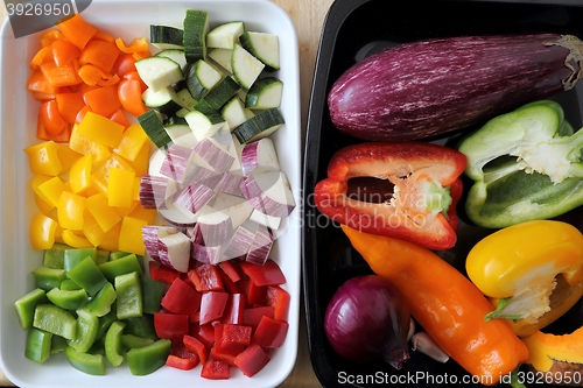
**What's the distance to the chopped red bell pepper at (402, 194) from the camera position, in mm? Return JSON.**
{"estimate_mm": 541}

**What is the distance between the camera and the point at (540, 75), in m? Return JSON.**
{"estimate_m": 0.532}

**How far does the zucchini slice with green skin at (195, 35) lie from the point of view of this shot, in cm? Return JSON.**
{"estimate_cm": 55.3}

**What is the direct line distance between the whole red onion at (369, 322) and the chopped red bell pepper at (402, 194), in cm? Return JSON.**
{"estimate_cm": 8.8}

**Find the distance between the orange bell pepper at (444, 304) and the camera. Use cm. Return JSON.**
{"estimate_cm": 55.2}

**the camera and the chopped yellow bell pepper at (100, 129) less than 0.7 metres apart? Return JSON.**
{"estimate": true}

